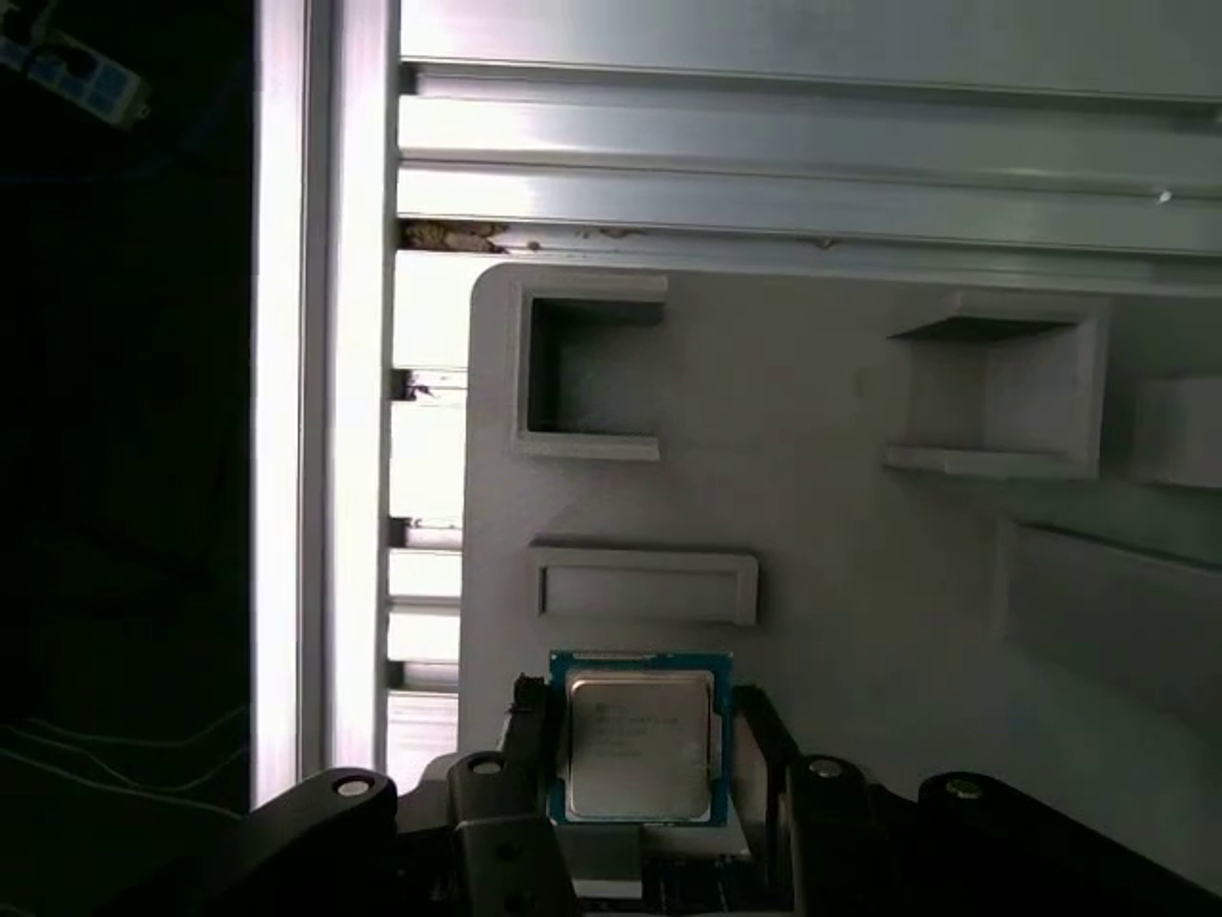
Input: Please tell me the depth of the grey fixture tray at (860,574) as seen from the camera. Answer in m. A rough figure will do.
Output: 0.20
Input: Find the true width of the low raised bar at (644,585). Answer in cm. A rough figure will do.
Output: 2
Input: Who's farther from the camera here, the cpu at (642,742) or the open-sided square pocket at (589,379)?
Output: open-sided square pocket
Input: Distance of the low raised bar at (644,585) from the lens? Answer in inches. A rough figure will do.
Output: 7
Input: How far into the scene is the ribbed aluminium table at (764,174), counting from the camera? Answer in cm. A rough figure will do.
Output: 20
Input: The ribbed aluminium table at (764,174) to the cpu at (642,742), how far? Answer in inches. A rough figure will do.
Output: 6
